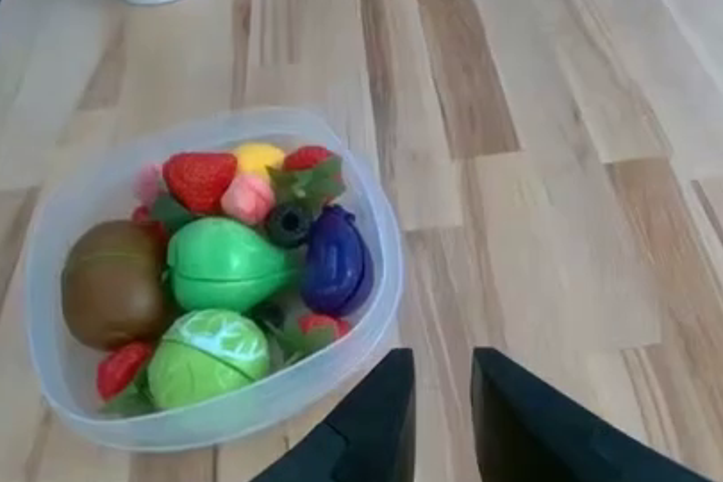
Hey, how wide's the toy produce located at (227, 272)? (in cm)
Around 6.0 centimetres
